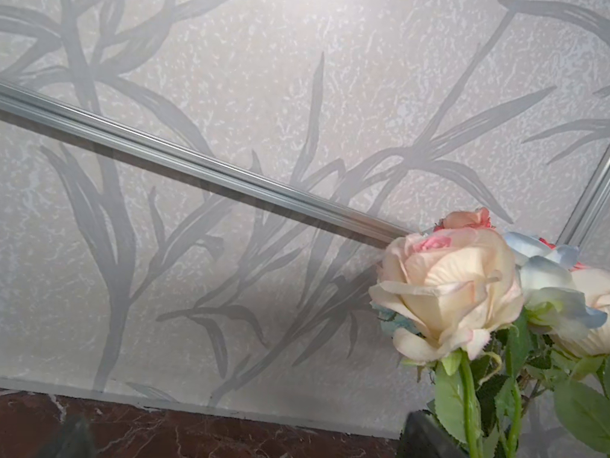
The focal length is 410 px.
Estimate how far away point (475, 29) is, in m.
0.664
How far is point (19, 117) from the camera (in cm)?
53.4
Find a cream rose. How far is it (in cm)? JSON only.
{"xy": [447, 275], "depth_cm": 20.8}
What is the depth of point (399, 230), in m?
0.694
